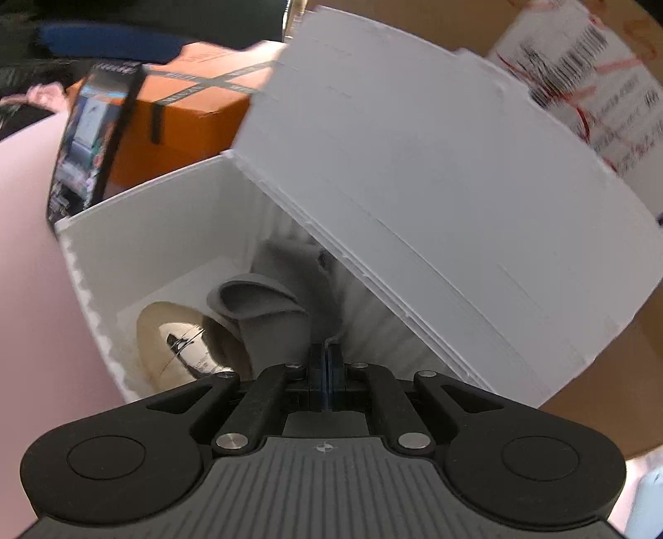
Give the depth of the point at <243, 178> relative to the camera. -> 179 millimeters.
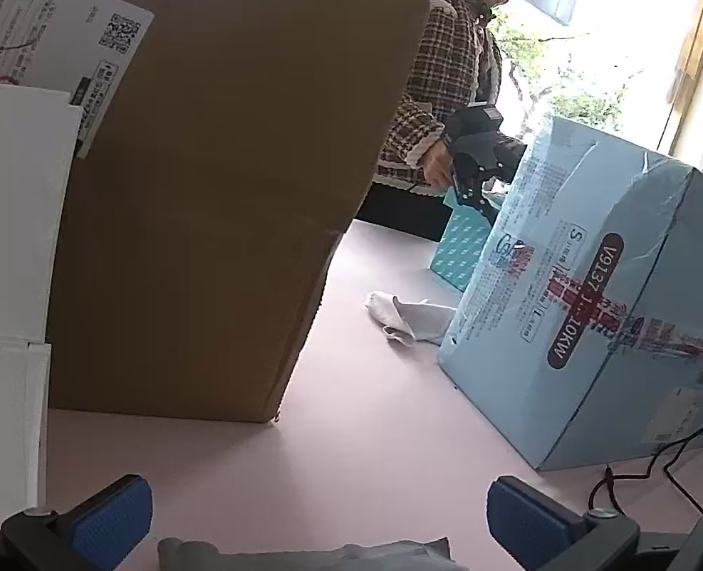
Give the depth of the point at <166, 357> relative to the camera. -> 293 millimeters.
